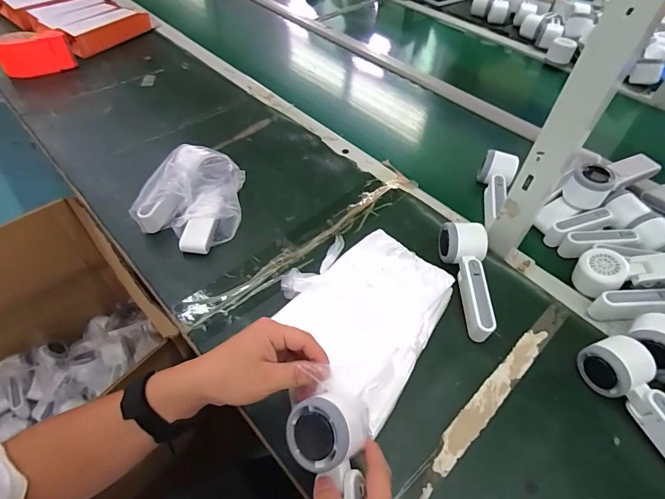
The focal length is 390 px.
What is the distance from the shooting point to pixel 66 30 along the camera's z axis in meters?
0.88

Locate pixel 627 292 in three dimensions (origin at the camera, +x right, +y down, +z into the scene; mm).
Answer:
(385, 56, 502)

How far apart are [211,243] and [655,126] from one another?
1058mm

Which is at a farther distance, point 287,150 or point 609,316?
point 287,150

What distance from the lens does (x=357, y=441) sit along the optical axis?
0.34 metres

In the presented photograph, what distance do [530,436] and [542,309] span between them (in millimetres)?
169

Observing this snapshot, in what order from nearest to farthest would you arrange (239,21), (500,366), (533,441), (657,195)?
(533,441), (500,366), (657,195), (239,21)

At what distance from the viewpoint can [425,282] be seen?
498 millimetres

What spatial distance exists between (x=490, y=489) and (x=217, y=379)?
0.30 m

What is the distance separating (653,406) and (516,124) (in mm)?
633

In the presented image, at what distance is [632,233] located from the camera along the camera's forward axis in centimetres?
56.9

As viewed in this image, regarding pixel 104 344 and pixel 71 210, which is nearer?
pixel 71 210

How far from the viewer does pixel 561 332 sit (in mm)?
502

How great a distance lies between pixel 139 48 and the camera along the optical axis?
959 millimetres

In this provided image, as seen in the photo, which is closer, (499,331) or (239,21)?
(499,331)

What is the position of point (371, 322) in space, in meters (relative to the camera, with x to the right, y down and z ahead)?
(0.046, 0.087, 0.457)

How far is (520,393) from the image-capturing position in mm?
455

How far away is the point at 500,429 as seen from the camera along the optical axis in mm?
431

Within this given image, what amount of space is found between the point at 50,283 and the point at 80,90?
434 millimetres

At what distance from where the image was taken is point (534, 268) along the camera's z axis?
567 mm

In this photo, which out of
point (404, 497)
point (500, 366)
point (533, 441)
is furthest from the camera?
point (500, 366)

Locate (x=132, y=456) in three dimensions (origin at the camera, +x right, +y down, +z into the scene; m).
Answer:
(-0.186, 0.194, 0.360)

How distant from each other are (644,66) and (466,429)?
964 mm
